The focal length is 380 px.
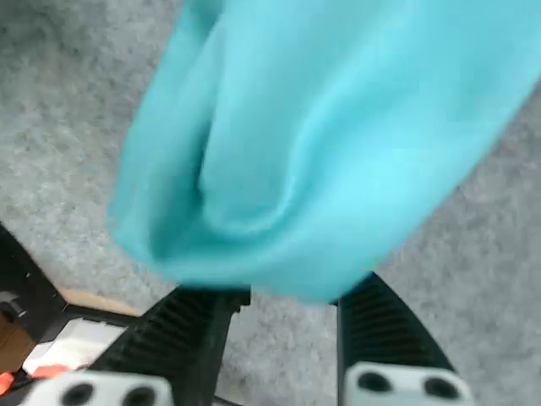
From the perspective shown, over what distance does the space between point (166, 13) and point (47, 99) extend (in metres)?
0.066

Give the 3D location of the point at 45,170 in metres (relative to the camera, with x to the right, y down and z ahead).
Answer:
(-0.105, -0.013, 0.184)

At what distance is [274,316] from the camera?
0.740ft

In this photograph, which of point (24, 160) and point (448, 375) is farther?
point (24, 160)

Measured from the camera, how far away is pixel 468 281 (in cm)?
19.7

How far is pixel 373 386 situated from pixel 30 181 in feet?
0.595

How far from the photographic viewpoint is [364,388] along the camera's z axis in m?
0.074

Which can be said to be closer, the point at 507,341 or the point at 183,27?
the point at 183,27

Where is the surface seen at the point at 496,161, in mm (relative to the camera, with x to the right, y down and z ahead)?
(97, -15, 162)

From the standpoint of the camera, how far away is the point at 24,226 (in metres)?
0.202

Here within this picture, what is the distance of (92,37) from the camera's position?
0.151 metres

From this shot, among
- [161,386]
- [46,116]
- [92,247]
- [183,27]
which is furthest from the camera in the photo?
[92,247]

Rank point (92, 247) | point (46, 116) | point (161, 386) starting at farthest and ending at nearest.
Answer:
point (92, 247) > point (46, 116) > point (161, 386)

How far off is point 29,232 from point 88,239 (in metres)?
0.031

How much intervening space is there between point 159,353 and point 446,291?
0.546 feet

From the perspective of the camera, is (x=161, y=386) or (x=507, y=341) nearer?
(x=161, y=386)

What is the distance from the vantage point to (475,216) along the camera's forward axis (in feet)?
0.578

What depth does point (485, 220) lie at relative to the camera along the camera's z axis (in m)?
0.177

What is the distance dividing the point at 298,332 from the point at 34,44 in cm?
19.7

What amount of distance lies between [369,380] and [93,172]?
15.6 centimetres

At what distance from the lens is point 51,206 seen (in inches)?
7.66

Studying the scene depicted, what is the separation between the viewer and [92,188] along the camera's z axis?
18.7cm

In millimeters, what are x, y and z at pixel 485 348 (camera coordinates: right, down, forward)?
(127, 87, 222)
